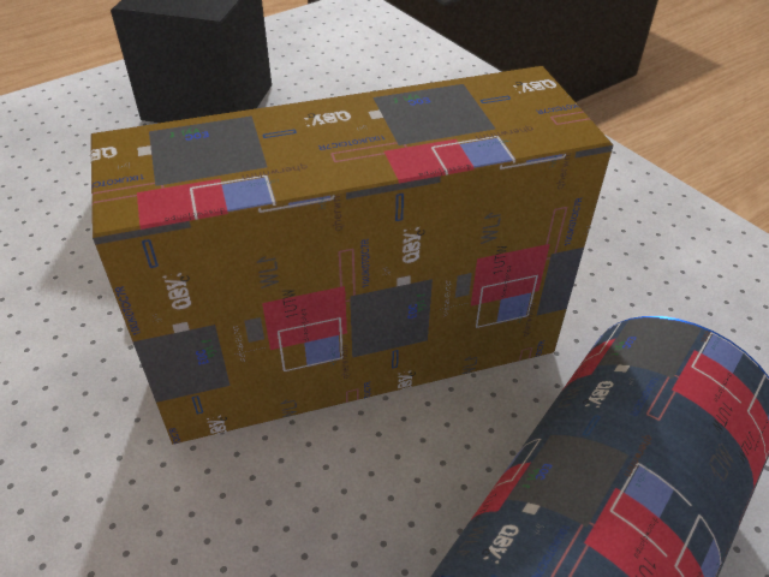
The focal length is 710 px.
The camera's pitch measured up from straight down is 44 deg.
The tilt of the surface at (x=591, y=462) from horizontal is 17 deg.
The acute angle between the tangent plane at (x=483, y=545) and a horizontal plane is 44 deg.
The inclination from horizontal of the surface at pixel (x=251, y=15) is 90 deg.
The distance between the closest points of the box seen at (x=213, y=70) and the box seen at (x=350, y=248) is 150 mm.
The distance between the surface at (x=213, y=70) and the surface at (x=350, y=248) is 213 mm.
